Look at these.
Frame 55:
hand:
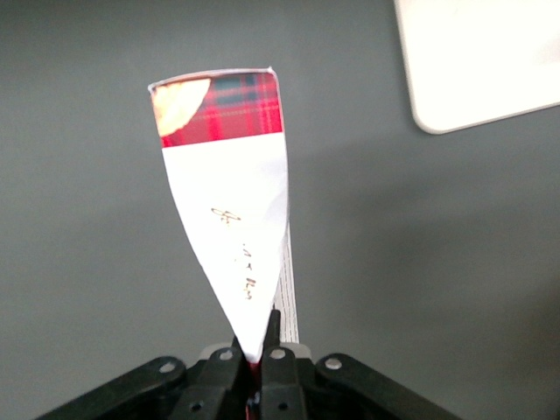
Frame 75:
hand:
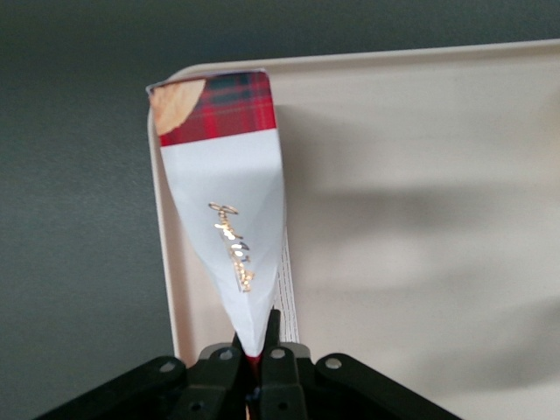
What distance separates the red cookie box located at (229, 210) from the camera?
11.6 cm

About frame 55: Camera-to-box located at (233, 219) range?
11.4 cm

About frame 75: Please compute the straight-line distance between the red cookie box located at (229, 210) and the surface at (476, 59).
18.8 cm

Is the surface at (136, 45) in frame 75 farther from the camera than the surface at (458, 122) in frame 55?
nope

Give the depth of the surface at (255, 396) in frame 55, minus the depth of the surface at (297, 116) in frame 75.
-7.9 cm

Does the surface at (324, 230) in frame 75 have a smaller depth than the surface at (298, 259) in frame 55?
yep

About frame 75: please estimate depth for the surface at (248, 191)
11.6 cm

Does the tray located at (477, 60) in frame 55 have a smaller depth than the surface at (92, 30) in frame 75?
nope

